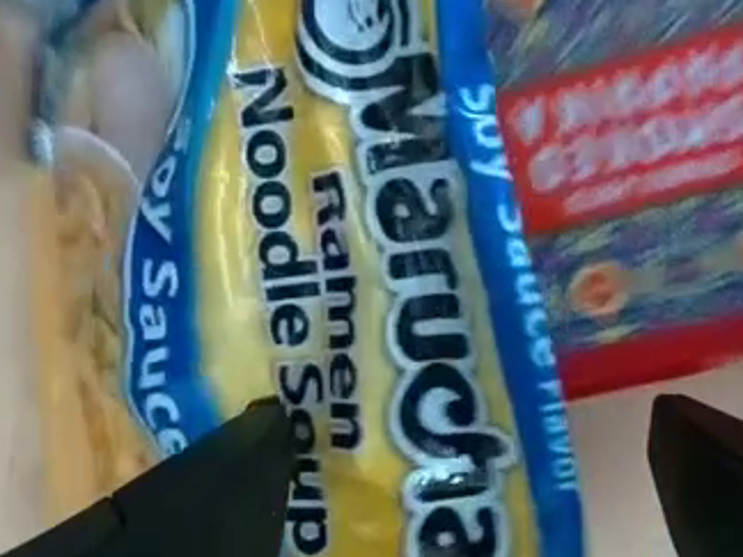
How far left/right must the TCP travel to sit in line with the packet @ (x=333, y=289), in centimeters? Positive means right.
-2.2
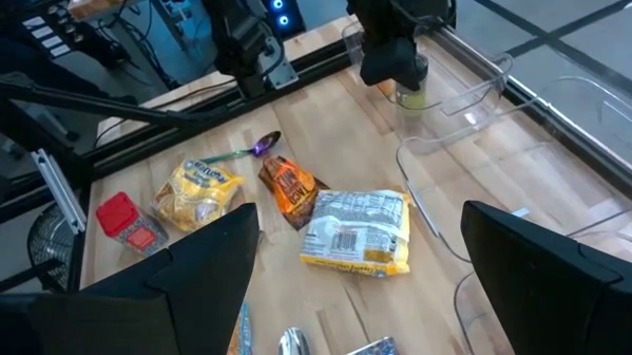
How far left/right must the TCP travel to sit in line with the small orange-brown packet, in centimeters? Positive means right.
-8.1
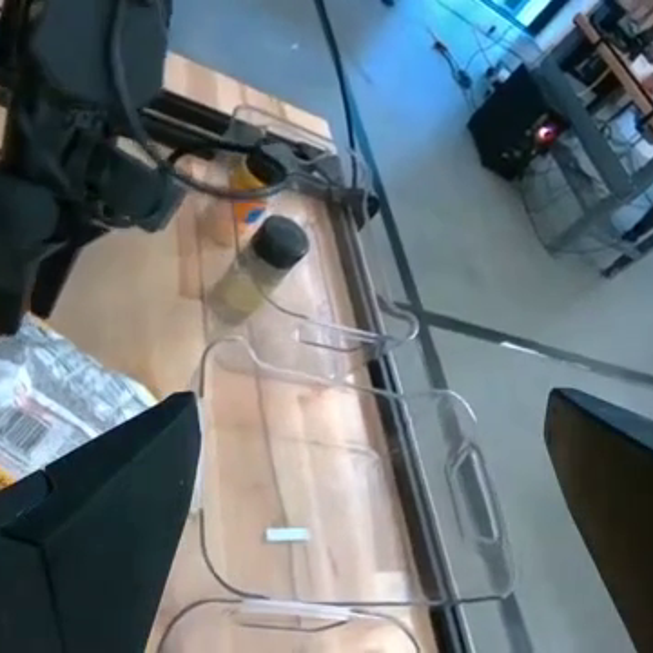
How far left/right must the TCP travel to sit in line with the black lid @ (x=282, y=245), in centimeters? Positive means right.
-5.3
